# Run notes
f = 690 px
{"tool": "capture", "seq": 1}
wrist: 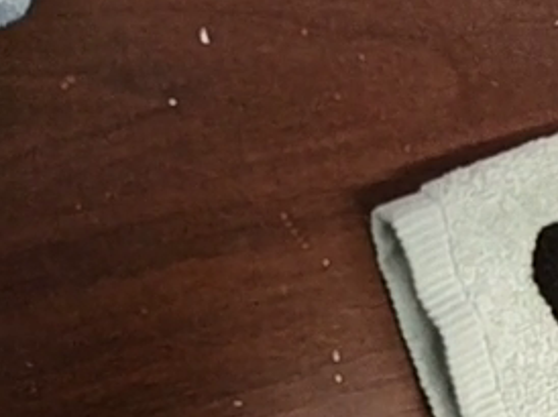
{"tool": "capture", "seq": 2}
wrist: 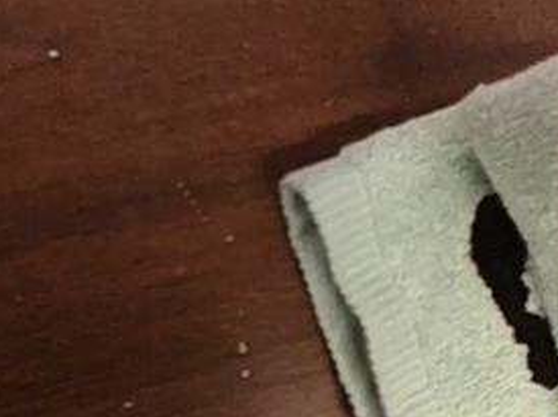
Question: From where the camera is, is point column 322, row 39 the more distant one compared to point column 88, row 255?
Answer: yes

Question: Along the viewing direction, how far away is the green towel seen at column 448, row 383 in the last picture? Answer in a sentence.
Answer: It's about 153 millimetres away.

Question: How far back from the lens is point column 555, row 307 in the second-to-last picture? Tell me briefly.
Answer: Somewhere near 180 millimetres.

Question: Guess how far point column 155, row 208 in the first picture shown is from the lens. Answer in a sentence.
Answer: That's 173 millimetres.

